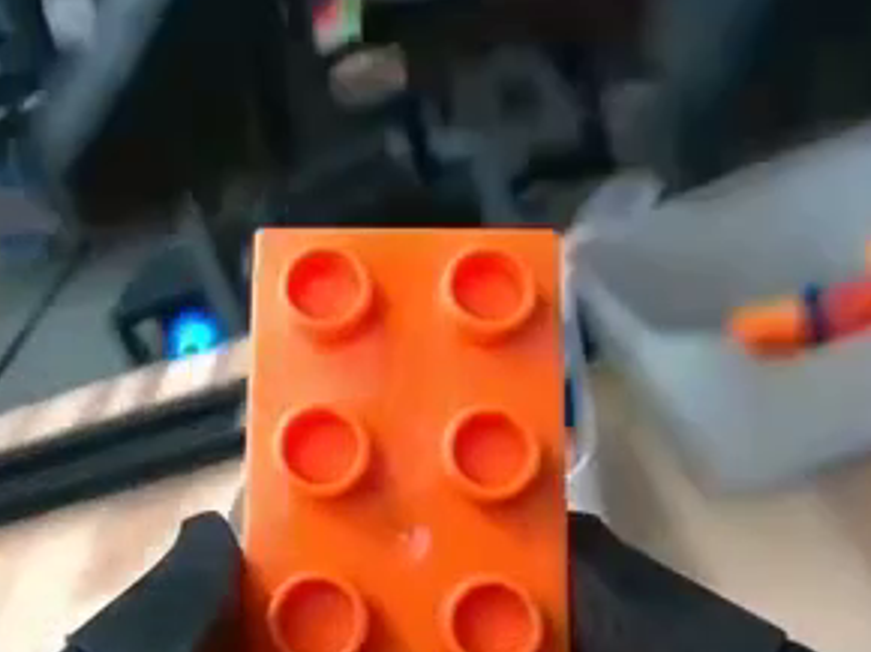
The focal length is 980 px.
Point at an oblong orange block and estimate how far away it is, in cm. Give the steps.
Position in the image: (412, 557)
Endpoints: (244, 560), (566, 560)
Apparent span = 566 - 244 = 322 px
Physical span ≈ 3.0 cm
Depth = focal length * physical span / apparent span = 980 * 3.0 / 322 = 9.1 cm
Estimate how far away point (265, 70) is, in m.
0.147
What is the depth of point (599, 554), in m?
0.092
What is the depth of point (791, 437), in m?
0.385
